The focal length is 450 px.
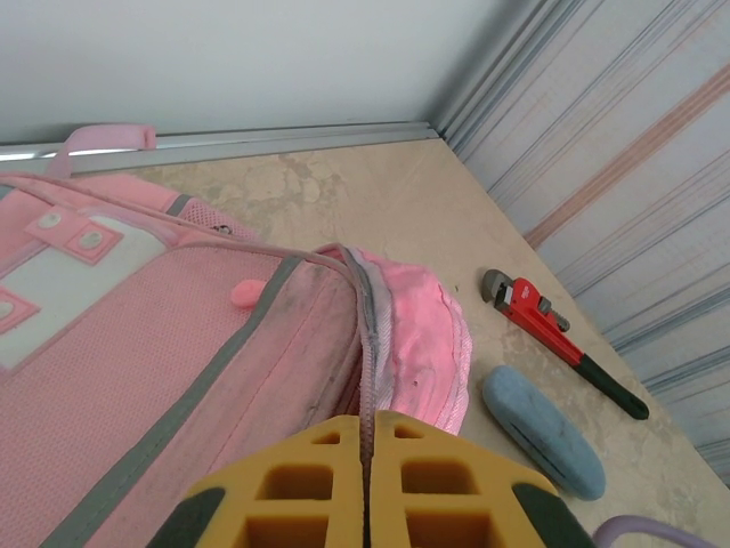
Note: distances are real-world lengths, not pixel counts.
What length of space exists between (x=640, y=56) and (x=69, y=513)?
778 mm

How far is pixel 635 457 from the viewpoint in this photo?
546mm

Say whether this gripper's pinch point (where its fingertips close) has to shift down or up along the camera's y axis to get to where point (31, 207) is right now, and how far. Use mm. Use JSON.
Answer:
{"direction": "up", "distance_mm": 83}

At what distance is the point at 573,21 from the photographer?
25.52 inches

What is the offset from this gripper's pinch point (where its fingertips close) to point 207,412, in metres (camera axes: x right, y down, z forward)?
(-0.095, 0.053, 0.178)

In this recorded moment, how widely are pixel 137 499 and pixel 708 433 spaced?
778 millimetres

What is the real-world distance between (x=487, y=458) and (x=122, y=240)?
35.0cm

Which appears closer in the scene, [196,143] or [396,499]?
[396,499]

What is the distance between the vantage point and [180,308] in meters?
0.320

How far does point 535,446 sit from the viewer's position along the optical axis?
45.0 centimetres

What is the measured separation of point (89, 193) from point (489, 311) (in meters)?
0.458

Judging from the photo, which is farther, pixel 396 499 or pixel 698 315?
pixel 698 315

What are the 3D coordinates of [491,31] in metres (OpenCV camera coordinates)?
(0.216, -0.396, 0.729)

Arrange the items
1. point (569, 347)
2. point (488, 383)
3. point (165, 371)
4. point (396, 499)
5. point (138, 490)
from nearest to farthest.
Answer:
1. point (396, 499)
2. point (138, 490)
3. point (165, 371)
4. point (488, 383)
5. point (569, 347)

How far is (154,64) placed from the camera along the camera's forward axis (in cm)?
45.1

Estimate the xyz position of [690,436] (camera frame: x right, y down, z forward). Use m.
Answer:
(0.509, 0.255, 0.678)

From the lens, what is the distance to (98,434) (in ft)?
0.841

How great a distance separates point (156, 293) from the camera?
323mm

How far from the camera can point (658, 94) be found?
0.600 metres

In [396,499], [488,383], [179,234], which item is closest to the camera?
[396,499]

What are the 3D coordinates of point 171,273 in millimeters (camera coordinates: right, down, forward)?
(-144, 2, 337)

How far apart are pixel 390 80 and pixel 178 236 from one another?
0.485 meters

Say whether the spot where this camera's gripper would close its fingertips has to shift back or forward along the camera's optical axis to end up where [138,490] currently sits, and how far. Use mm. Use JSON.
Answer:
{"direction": "forward", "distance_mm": 147}

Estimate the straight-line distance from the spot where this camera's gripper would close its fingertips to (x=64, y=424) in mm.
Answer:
242

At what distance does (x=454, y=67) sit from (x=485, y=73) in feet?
0.196

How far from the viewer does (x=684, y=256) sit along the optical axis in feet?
2.052

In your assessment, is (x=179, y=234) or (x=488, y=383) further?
(x=488, y=383)
